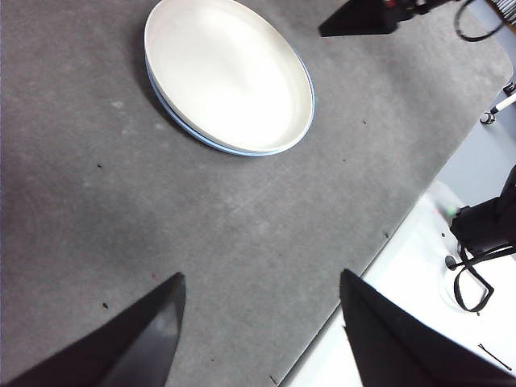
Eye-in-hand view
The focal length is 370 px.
Along the tool axis, the white plate at (x=226, y=72) sits beyond the tool tip by 352 mm.
To be in line with the white plate at (x=226, y=72), the fingertips should slide 45 mm left.
According to the wrist camera, the white plate at (x=226, y=72) sits relative to the claw's center line at 54 mm up.
